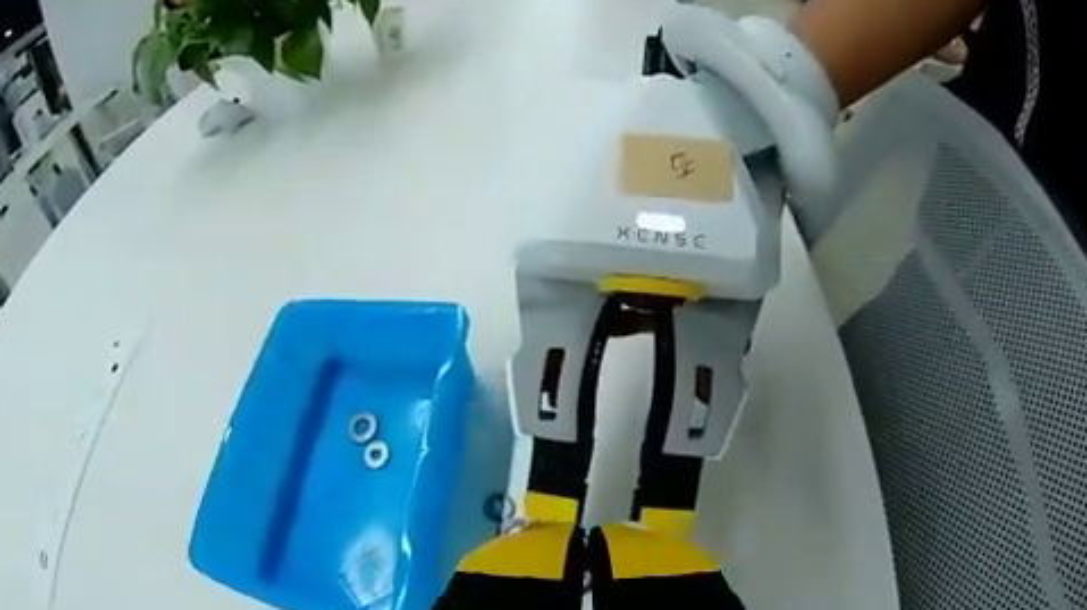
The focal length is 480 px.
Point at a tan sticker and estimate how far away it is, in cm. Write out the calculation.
Location: (672, 168)
Edges: (622, 163), (731, 172)
Size in pixels = √((731 − 622)² + (172 − 163)²) = 109 px
Actual size ≈ 2.4 cm
Distance = focal length × actual size / size in pixels = 480 × 2.4 / 109 = 10.6 cm
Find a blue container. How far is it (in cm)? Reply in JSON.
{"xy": [339, 543], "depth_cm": 20.5}
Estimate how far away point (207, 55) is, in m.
0.416
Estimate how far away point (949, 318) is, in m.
0.249
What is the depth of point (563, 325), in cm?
16.9
